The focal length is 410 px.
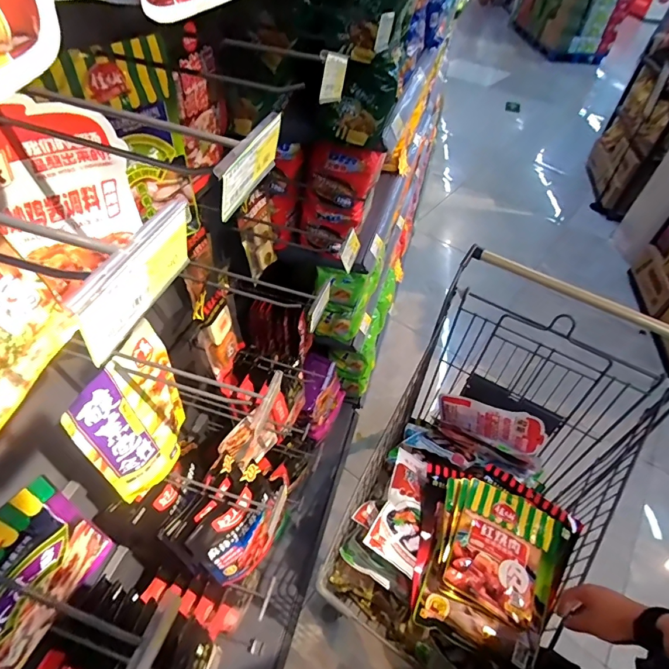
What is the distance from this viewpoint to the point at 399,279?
2056mm

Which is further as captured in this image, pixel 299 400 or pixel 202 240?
pixel 299 400

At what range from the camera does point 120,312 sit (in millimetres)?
197

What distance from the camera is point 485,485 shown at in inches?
31.04

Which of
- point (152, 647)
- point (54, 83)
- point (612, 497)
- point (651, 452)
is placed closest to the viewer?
point (152, 647)

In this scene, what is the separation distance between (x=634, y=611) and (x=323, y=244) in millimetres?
906

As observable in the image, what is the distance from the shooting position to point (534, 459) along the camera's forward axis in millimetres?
1017

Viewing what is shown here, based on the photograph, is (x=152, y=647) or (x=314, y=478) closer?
(x=152, y=647)

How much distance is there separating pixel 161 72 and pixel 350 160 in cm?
44.0

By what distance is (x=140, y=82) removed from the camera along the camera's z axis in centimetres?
50.8

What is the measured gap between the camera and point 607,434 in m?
0.92

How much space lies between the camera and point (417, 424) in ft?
3.79

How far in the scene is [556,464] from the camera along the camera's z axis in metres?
1.01

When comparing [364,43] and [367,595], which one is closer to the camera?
[364,43]

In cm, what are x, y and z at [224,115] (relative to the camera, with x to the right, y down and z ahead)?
(-21.5, -42.9, 79.7)

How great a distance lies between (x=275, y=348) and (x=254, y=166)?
0.87m

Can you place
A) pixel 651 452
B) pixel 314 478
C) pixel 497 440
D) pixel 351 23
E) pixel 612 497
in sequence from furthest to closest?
pixel 651 452 > pixel 314 478 > pixel 497 440 > pixel 612 497 > pixel 351 23

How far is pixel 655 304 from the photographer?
208.3 cm

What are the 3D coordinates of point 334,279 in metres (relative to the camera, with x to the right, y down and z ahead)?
(-0.001, -0.152, 1.128)

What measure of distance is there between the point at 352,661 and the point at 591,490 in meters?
0.85

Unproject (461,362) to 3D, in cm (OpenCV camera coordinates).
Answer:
(32.4, 7.2, 103.6)

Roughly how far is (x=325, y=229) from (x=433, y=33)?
780 mm

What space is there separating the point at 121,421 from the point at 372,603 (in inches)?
26.12
